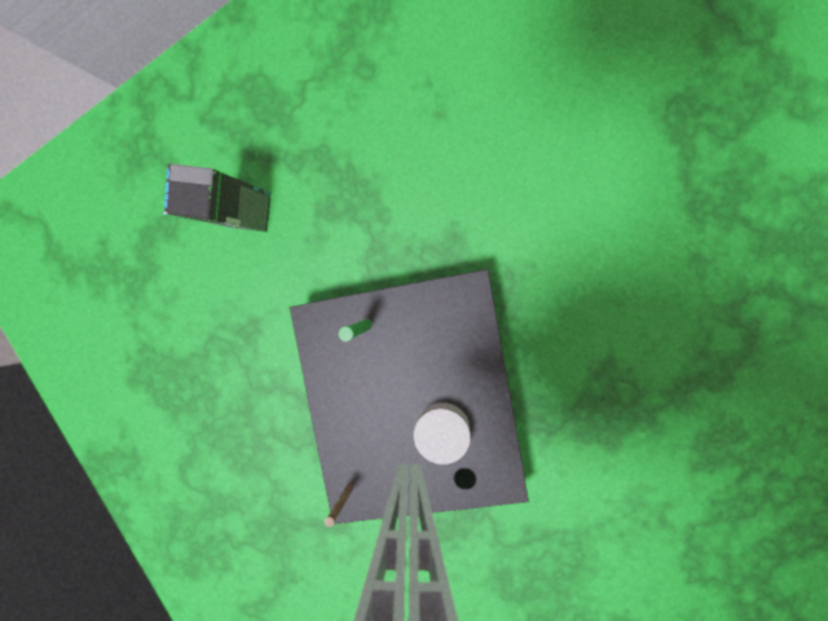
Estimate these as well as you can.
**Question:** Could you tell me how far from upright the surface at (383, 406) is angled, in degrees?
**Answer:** 90 deg

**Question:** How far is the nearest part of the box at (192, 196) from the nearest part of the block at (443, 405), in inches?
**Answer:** 2 inches

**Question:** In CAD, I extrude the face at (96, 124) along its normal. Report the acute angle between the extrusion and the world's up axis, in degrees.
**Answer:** 0 deg

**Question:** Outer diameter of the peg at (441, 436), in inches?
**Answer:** 1 inch

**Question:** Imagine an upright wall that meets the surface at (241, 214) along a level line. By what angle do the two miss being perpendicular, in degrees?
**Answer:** 90 deg

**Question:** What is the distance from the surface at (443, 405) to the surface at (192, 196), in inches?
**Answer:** 6 inches

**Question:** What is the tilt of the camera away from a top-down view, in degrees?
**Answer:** 9 deg

